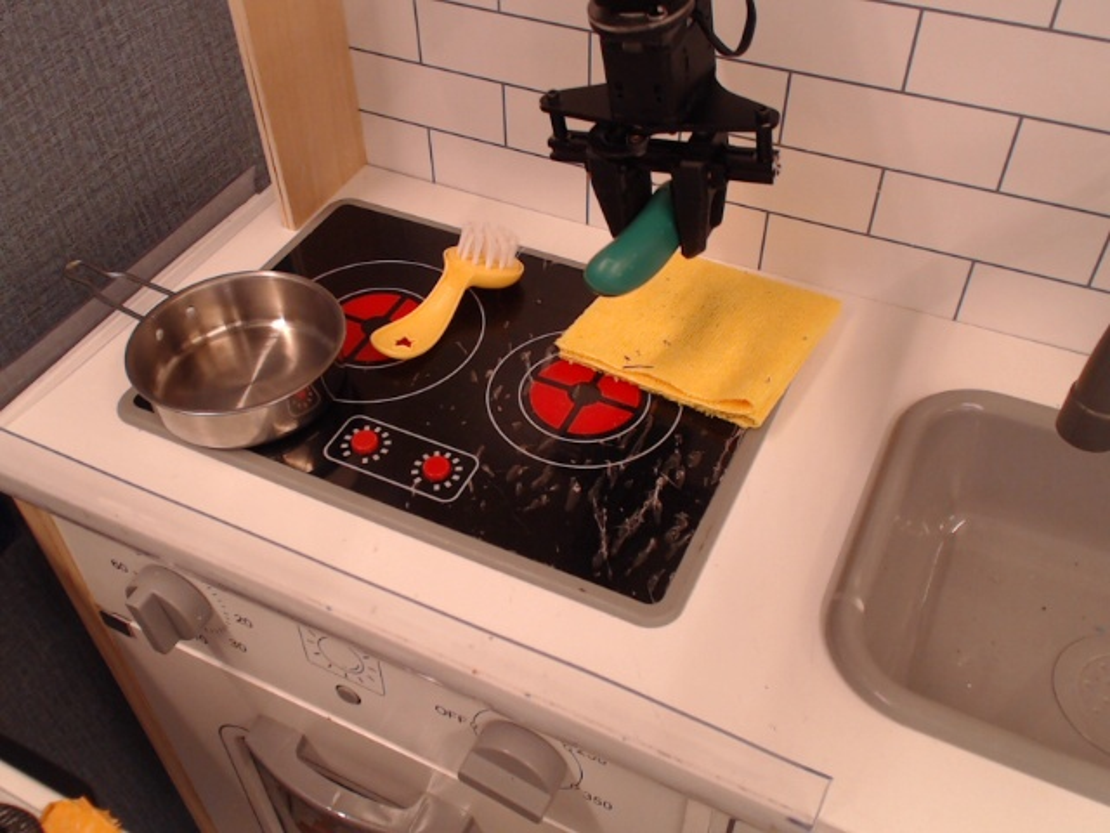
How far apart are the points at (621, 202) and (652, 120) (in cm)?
4.5
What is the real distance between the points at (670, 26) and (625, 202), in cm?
8.8
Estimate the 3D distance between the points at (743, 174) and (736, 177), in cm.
0.4
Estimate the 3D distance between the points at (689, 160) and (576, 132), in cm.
6.1
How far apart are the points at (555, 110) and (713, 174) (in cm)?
7.3
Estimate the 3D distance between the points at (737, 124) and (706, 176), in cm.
2.5
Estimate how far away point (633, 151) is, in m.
0.446
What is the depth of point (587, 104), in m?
0.442
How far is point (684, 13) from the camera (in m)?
0.389
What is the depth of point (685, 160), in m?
0.428
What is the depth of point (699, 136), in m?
0.431
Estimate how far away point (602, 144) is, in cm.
44.6
